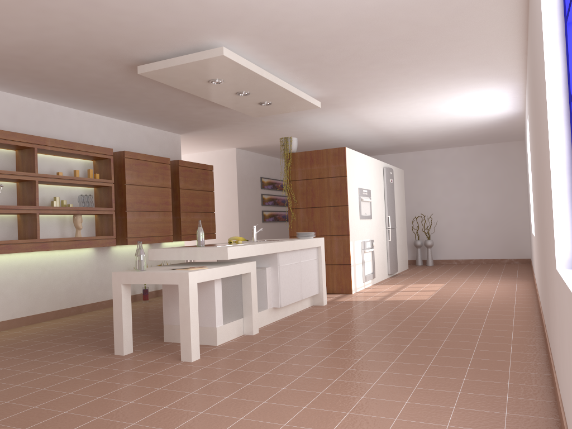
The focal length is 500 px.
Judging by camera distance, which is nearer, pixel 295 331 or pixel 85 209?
pixel 295 331

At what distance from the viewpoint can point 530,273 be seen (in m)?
8.17

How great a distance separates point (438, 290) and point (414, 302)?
105 cm

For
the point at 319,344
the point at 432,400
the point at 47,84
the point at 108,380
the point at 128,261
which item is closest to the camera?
the point at 432,400

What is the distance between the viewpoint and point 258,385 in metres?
2.96

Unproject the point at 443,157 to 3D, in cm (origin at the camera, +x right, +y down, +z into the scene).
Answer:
(340, -124, 1072)

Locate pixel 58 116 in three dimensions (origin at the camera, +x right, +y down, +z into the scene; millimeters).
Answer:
(-2687, -1157, 5848)

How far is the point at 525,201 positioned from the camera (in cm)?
1003

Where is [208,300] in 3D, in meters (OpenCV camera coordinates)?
(-0.64, 0.71, 4.07)

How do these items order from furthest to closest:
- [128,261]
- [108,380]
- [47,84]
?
[128,261] > [47,84] > [108,380]

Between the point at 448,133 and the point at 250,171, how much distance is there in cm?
383

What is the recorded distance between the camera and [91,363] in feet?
11.9

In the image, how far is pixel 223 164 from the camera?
961 cm

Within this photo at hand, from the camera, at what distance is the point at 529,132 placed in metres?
5.44

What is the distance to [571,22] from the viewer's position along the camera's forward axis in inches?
81.6

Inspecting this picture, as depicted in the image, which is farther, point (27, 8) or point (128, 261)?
point (128, 261)

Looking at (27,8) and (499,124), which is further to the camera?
(499,124)

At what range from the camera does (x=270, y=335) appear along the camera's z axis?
14.2ft

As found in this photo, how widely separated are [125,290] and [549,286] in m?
2.96

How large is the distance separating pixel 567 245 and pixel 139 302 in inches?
226

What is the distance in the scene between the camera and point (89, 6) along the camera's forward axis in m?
3.37

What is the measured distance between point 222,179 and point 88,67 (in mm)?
5105

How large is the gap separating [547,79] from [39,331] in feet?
16.1
